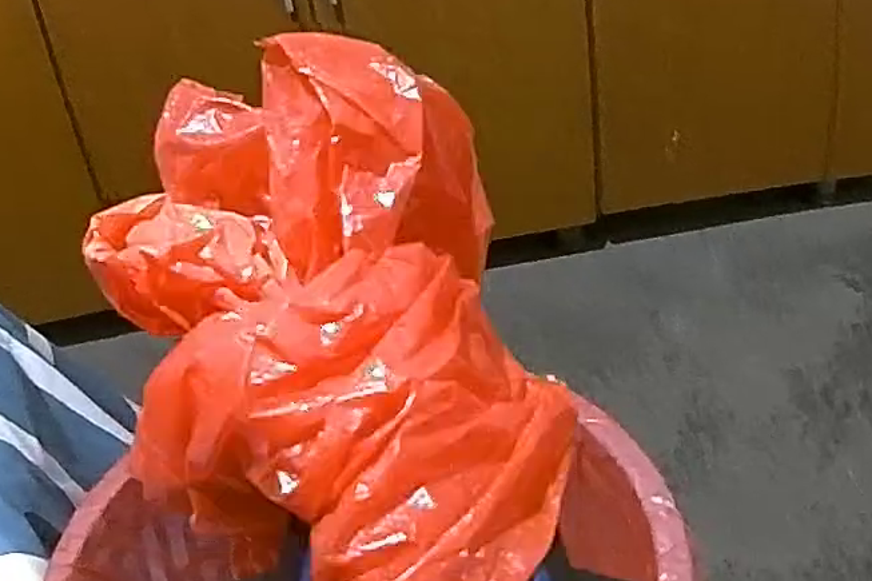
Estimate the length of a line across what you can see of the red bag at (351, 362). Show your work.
Real size ≈ 5.6 cm
Endpoints: (134, 444), (484, 313)
Apparent size = √((484 − 134)² + (444 − 313)²) = 374 px
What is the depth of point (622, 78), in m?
1.131
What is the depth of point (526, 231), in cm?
128.3
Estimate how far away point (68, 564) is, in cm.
33.2
